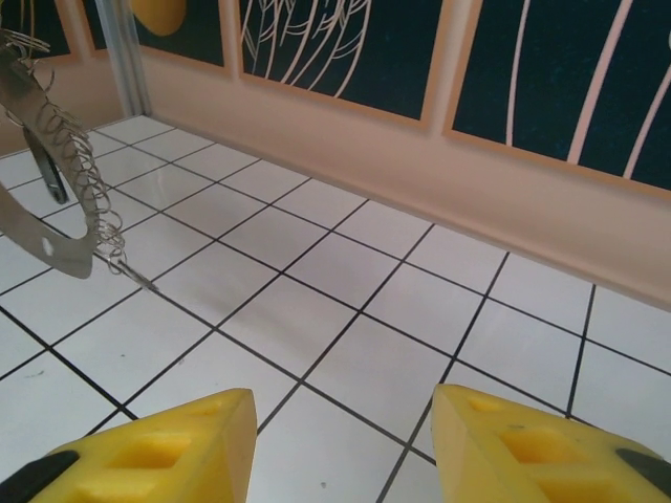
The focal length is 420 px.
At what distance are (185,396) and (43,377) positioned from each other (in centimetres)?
11.9

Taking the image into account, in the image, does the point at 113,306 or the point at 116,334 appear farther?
the point at 113,306

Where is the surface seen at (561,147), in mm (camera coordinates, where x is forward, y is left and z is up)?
(463, -255, 122)

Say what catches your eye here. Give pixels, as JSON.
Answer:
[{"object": "keyring", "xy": [73, 173]}]

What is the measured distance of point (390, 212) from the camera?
1.866 ft

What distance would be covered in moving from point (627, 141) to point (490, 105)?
147 millimetres

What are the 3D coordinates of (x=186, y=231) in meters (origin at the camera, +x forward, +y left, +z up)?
(0.505, 0.182, 0.030)

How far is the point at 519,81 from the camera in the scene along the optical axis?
454 mm

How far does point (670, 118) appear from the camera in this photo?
0.399 m

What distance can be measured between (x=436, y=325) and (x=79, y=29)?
2.506 feet

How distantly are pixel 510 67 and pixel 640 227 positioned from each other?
0.230 m

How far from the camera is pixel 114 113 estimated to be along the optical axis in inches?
31.67

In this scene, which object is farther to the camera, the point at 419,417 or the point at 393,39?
the point at 393,39

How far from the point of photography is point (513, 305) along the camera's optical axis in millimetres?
437

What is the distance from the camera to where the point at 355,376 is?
0.357 meters

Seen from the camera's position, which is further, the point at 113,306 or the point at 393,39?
the point at 393,39

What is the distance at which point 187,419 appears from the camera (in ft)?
0.244

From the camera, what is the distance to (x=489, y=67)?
0.464 meters
